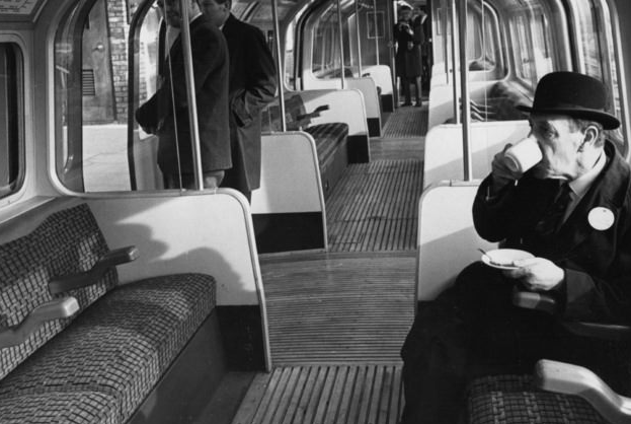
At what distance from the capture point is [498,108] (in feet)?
18.3

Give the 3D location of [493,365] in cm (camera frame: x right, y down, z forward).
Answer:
(55, 48, 257)

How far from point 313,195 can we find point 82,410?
130 inches

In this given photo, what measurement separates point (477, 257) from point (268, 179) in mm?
2570

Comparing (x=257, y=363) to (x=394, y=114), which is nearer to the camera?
(x=257, y=363)

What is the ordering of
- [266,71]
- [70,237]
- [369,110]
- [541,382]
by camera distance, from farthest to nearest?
[369,110] → [266,71] → [70,237] → [541,382]

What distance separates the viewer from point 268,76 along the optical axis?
456cm

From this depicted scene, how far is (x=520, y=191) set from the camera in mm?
2611

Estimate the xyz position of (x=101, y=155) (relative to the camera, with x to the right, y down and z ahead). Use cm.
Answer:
(-102, -27, 406)

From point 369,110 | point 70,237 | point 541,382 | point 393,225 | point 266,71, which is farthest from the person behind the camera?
point 369,110

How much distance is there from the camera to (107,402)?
8.17 feet

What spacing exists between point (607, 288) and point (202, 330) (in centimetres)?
174

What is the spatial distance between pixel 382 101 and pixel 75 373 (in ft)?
37.4

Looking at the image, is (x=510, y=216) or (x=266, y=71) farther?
(x=266, y=71)

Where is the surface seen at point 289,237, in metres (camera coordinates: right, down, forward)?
(-0.18, 0.17, 5.65)

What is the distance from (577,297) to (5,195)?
2.54 meters

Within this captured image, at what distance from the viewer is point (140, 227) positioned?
372cm

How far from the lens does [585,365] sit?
2.50m

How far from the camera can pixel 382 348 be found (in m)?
3.82

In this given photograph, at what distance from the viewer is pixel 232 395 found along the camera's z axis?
3.51 m

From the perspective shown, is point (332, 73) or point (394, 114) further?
point (394, 114)

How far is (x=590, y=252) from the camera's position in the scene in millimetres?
2359

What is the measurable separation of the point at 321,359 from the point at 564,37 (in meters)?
3.35
